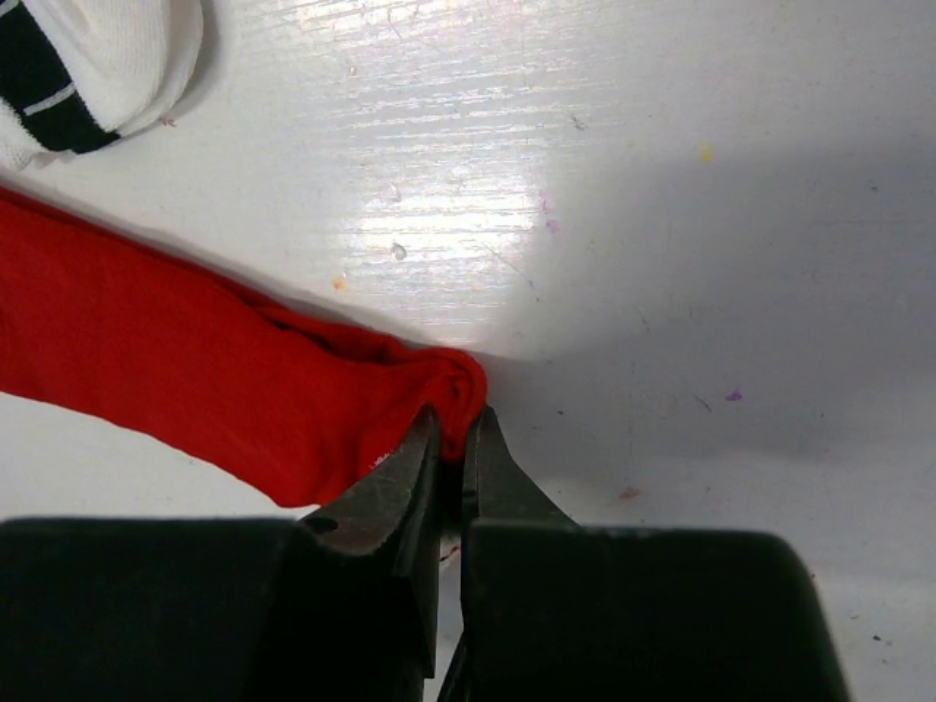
how far left-right is the red sock relative to the hand
a) right 11 centimetres
b) left 11 centimetres
b
How far must you still advance to be level with the red sock?
a) 2 centimetres
b) 3 centimetres
b
